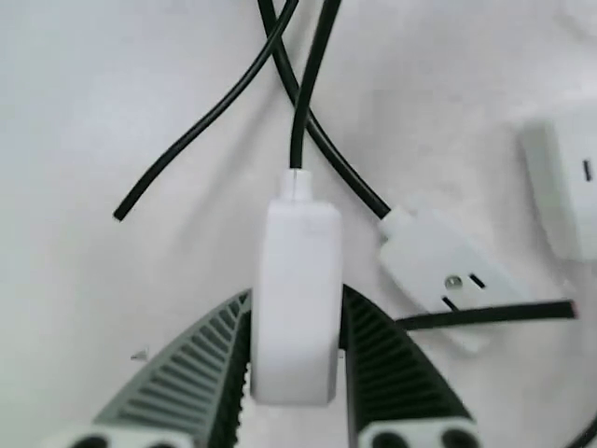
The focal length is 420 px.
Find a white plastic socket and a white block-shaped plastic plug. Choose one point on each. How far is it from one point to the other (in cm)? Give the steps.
White plastic socket: at (443, 272), depth ~ 12.2 cm
White block-shaped plastic plug: at (297, 299), depth ~ 10.2 cm
Difference in the image plane ~ 4.2 cm
Depth difference = 12.2 - 10.2 = 2.0 cm
Distance = sqrt(difference in the image plane**2 + depth difference**2) = sqrt(4.2**2 + 2.0**2) = 4.7 cm
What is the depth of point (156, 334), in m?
0.162
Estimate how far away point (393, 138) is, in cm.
13.0
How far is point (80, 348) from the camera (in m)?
0.168
